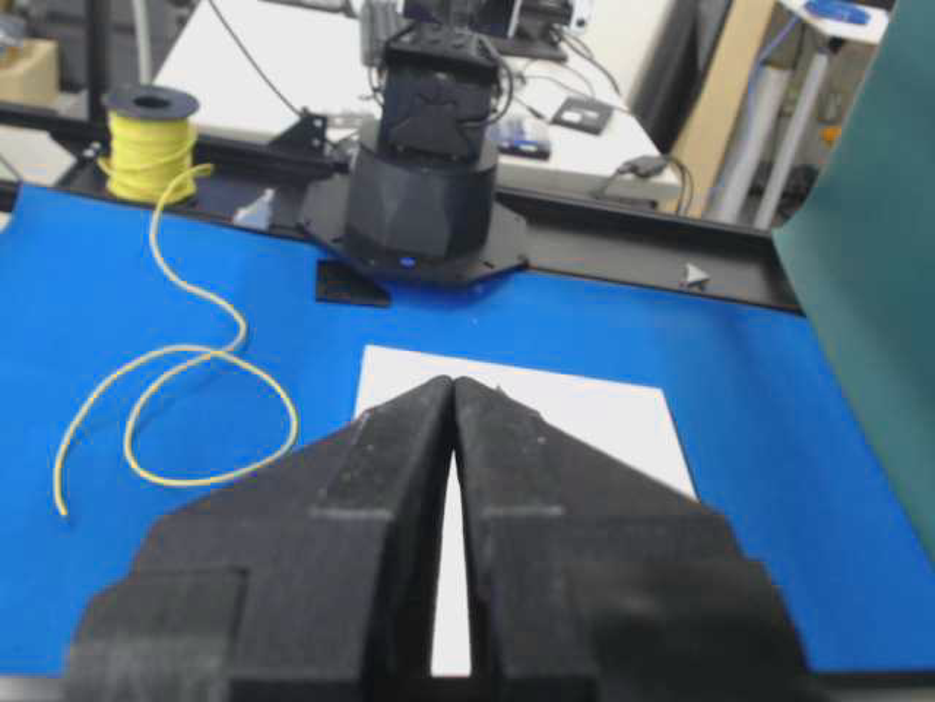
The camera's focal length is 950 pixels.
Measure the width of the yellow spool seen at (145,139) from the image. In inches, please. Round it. 3 inches, roughly.
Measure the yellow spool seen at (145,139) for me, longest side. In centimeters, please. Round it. It's 10 centimeters long.
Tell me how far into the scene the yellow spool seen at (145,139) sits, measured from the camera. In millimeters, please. The camera is 778 millimeters from the yellow spool seen at (145,139).
